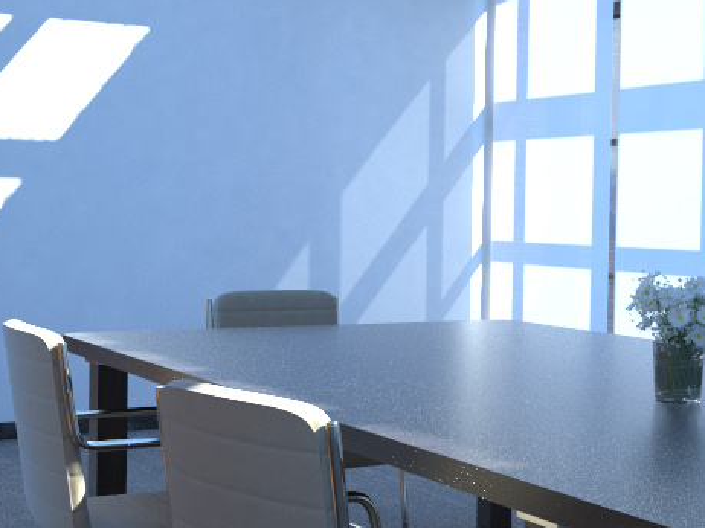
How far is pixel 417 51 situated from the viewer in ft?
27.3

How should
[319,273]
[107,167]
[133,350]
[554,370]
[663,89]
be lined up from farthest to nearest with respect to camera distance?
[319,273], [107,167], [663,89], [133,350], [554,370]

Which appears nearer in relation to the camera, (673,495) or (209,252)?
(673,495)

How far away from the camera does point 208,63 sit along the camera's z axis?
773 cm

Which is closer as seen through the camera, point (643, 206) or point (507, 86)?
point (643, 206)

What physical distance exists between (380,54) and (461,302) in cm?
164

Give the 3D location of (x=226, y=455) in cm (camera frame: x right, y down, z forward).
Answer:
(-22, 33, 238)

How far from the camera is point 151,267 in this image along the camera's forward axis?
7639 millimetres

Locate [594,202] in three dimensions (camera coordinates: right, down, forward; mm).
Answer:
(1365, -349, 7550)

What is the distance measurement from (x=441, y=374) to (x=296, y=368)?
0.40 m

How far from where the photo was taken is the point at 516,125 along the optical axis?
825 centimetres

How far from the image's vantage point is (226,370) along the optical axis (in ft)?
11.9

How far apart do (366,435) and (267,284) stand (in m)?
5.35

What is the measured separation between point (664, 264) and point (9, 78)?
3567 millimetres

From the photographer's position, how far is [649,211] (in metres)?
7.11

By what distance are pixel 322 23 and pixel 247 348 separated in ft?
13.8

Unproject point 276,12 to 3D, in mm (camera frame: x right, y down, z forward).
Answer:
(-435, -1459, 7910)

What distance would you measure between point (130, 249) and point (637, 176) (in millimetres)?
2803

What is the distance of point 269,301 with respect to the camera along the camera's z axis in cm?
528

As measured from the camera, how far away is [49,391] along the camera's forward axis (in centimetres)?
349

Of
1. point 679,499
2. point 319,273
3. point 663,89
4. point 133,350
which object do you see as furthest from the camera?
point 319,273

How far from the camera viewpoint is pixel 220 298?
5182 mm

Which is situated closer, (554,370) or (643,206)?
(554,370)
